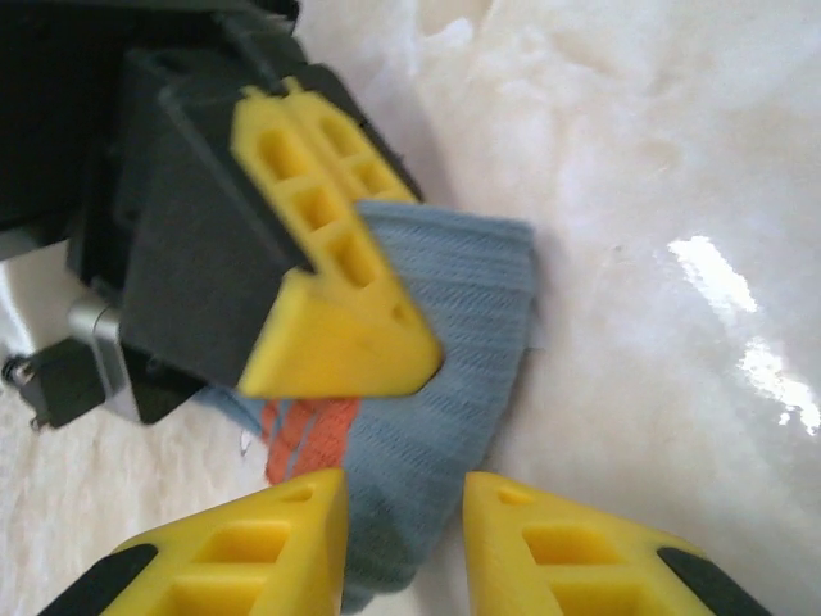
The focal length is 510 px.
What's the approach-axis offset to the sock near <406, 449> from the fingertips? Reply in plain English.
In the pointing direction, the distance still to close between the jaws and the sock near <406, 449> is 1.1 centimeters.
